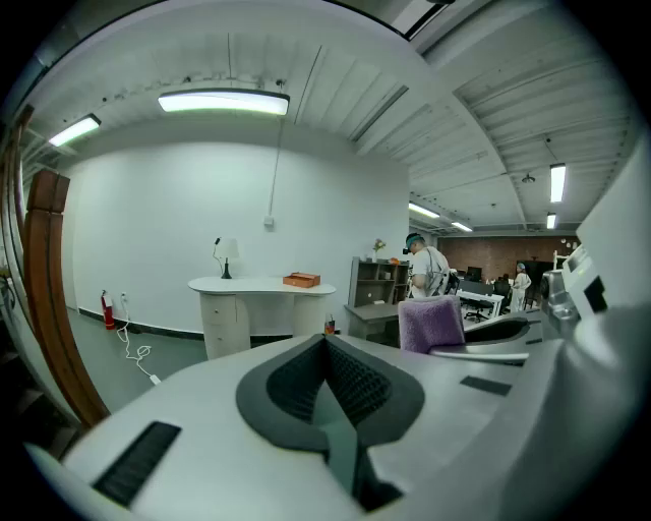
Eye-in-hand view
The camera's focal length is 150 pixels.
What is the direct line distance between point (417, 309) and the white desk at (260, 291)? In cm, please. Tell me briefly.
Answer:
approx 106 centimetres
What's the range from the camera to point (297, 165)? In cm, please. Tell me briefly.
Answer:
It's roughly 154 centimetres from the lens.
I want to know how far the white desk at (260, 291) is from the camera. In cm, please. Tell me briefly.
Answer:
I'd estimate 103 centimetres.
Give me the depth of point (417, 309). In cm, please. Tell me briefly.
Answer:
12 centimetres, roughly.
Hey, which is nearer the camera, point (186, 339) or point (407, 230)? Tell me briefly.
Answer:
I'd say point (186, 339).
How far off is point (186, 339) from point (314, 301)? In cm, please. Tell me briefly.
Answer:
roughly 159 centimetres
